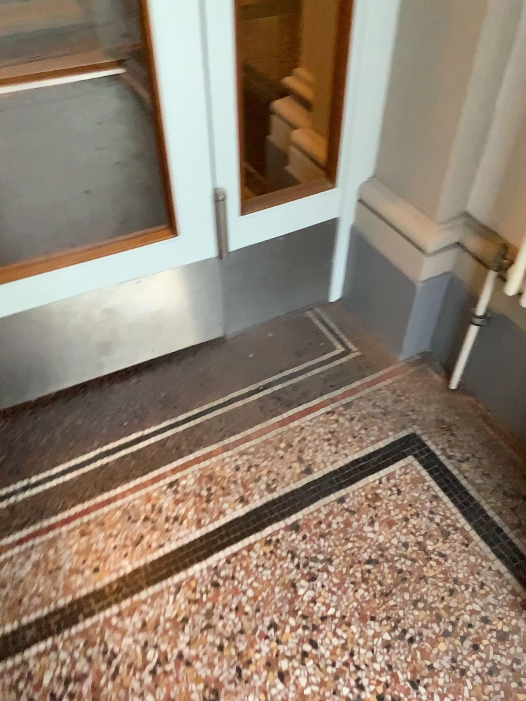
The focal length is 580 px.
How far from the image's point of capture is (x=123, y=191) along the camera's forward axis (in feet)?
7.81

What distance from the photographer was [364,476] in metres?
1.45

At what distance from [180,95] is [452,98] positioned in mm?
585

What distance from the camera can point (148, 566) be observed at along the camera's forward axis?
1.29m

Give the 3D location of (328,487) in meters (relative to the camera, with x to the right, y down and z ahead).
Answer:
(0.16, 0.36, 1.43)

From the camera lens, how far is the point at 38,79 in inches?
127

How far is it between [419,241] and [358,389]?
443 millimetres

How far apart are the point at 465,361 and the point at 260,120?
1.18m

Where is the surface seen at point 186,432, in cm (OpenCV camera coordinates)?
(-20, 24, 154)

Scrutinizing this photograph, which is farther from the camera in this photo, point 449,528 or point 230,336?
point 230,336

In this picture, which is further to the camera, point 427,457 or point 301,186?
point 301,186

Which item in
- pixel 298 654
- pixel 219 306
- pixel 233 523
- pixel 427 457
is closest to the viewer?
pixel 298 654

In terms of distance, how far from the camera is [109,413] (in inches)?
62.6

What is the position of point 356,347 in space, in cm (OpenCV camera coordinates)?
(29, 1, 176)

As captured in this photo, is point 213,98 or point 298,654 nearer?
point 298,654

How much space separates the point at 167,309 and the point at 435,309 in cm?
75

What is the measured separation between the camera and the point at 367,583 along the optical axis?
4.15 ft

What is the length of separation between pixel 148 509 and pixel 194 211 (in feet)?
2.41

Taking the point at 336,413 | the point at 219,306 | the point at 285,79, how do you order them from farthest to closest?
the point at 285,79 → the point at 219,306 → the point at 336,413

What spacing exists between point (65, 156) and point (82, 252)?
142 cm

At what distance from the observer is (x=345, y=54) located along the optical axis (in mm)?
1381

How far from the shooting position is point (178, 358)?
5.67 ft

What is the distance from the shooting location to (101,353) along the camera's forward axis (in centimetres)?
162
